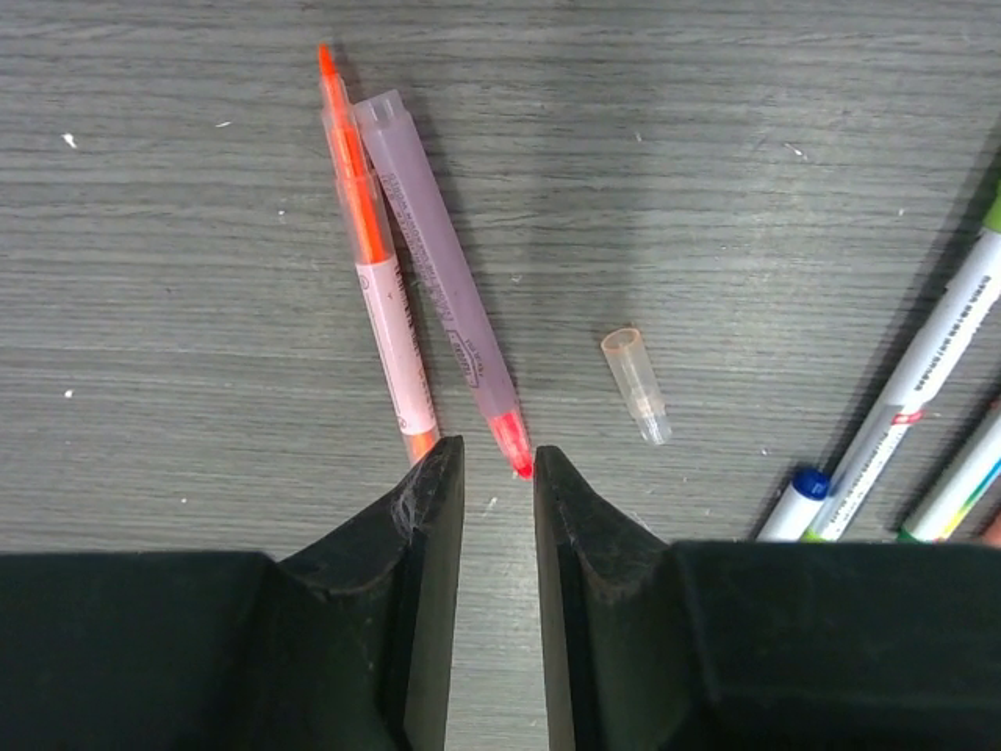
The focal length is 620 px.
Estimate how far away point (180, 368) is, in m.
0.168
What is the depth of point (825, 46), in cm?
12.3
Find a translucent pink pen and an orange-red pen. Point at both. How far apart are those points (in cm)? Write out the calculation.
Translucent pink pen: pixel (391, 136), depth ≈ 12.9 cm
Orange-red pen: pixel (377, 265), depth ≈ 14.1 cm
Difference in the image plane ≈ 2.5 cm
Depth difference = 14.1 - 12.9 = 1.2 cm
Straight-line distance = sqrt(difference in the image plane^2 + depth difference^2) = sqrt(2.5^2 + 1.2^2) = 2.8 cm
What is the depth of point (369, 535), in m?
0.087
